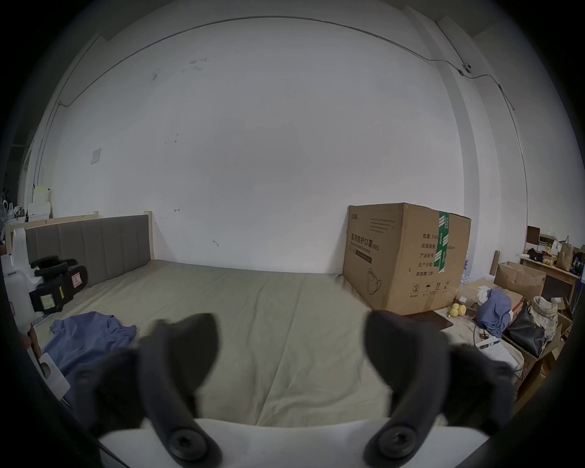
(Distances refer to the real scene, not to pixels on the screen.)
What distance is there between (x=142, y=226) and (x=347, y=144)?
64.16 inches

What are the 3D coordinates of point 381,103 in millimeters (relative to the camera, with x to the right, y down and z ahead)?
(745, -1109, 1060)

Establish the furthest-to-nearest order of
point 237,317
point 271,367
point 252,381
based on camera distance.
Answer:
1. point 237,317
2. point 271,367
3. point 252,381

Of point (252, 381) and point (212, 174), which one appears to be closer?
point (252, 381)

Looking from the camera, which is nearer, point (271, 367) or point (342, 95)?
point (271, 367)

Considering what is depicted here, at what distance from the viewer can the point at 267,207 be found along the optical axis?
3.761 ft

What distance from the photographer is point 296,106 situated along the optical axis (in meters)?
1.051

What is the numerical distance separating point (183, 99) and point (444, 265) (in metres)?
2.116

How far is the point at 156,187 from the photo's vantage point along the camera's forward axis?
1.061m

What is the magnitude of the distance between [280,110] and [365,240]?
1064mm

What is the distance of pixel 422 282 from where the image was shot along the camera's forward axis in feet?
2.021

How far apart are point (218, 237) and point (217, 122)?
0.862 meters

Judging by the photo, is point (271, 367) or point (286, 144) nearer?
point (271, 367)

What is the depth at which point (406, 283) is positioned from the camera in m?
0.614

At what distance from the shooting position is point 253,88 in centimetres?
100.7

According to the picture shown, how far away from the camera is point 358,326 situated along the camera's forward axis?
58.4 centimetres

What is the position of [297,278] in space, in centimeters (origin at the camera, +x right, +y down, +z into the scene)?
(3.0, 27.9, 106.6)

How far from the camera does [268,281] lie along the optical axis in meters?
0.977

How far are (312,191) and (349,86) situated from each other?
987 mm

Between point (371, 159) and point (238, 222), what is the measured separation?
3.517ft

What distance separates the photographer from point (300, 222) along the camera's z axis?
117.4cm

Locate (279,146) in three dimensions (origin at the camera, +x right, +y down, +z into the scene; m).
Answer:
(-0.091, -0.606, 1.092)

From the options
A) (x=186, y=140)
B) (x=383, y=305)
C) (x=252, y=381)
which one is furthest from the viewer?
(x=186, y=140)
